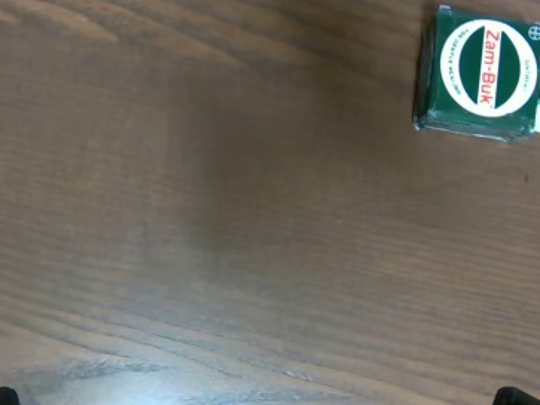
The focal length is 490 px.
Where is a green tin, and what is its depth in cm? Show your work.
Location: (479, 66)
Endpoints: (471, 133), (487, 16)
Span in pixels = sqrt((487 - 471)**2 + (133 - 16)**2) = 118 px
Actual span ~ 6.4 cm
Distance = focal length * actual span / span in pixels = 490 * 6.4 / 118 = 26.6 cm
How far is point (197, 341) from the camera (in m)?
0.277
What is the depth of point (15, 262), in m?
0.278
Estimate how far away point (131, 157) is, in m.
0.284
